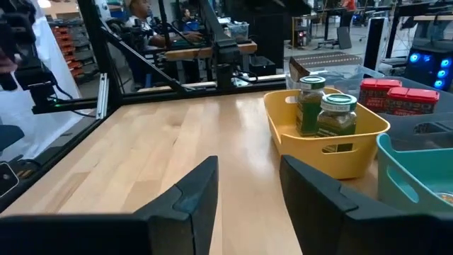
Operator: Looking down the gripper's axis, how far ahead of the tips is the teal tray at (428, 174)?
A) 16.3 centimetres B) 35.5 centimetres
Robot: A
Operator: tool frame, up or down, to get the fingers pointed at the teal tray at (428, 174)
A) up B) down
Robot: B
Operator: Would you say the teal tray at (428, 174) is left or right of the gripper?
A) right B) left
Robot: A
